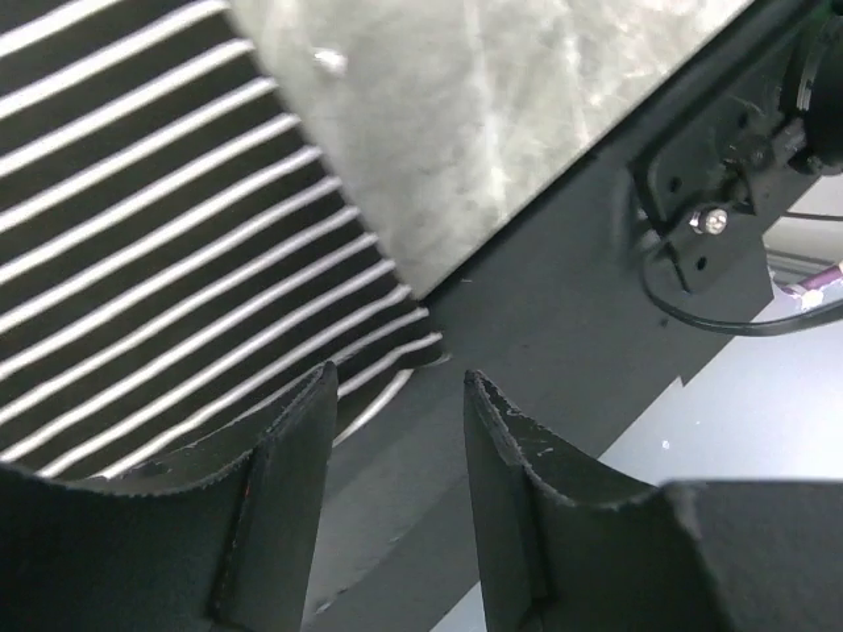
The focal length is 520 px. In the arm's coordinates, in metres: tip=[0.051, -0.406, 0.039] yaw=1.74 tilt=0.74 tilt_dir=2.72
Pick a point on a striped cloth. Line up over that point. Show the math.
Striped cloth: at (189, 262)
Spot straight below the gripper: (368, 354)
Error right in the picture ≈ -0.051 m
Error up in the picture ≈ 0.034 m
Picture right, in the arm's axes = (cos(yaw), sin(yaw)) = (cos(1.74), sin(1.74)) = (-0.168, 0.986)
Picture up, in the arm's axes = (-sin(yaw), cos(yaw)) = (-0.986, -0.168)
Move = error right × picture right + error up × picture up = -0.051 × (-0.168, 0.986) + 0.034 × (-0.986, -0.168) = (-0.025, -0.056) m
New position = tip + move = (0.051, -0.406) + (-0.025, -0.056) = (0.026, -0.462) m
Length of the move = √((-0.025)² + (-0.056)²) = 0.061 m
Lined up before moving (within 0.02 m)? 0.061 ≥ 0.02, so no
